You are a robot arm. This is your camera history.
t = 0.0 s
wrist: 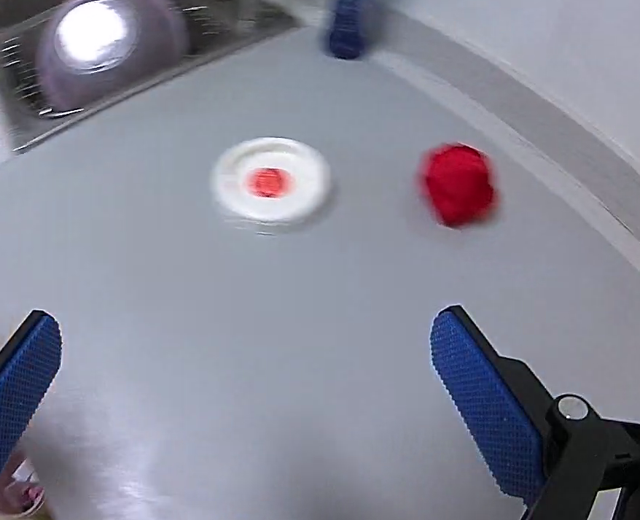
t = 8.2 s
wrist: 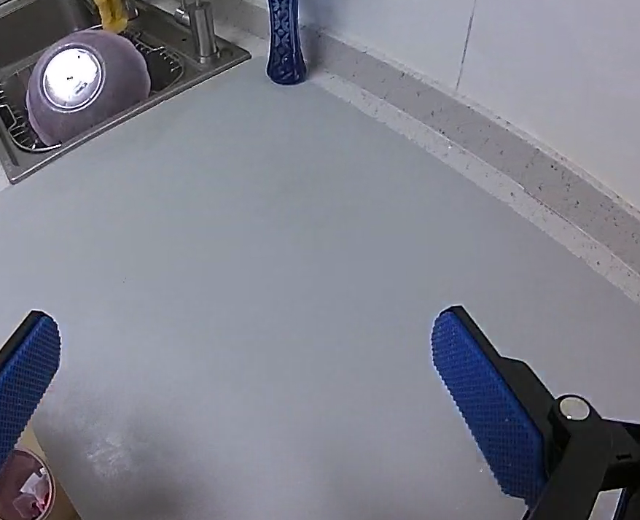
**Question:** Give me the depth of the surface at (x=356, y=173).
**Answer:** The camera is 489 mm from the surface at (x=356, y=173).

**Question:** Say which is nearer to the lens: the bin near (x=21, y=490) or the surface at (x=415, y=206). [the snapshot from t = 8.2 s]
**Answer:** Pretty sure it's the surface at (x=415, y=206).

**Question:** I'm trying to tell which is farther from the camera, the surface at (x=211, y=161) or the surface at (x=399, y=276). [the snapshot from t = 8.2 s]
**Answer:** That's the surface at (x=211, y=161).

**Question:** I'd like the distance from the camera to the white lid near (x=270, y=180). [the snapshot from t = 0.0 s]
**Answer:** The white lid near (x=270, y=180) sits about 379 mm away.

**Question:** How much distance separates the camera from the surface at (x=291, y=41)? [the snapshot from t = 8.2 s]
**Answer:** 533 mm.

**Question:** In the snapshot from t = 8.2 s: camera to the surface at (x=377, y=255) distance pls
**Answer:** Roughly 428 mm.

